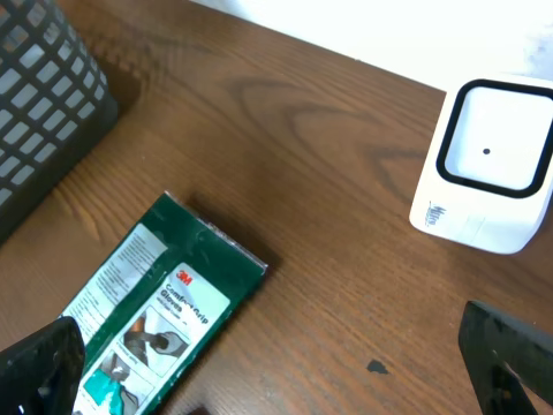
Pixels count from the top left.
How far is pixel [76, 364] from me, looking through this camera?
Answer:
It's 9.1 cm away.
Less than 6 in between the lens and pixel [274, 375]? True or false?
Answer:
False.
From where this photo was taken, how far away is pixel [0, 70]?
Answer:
The depth is 34.2 cm.
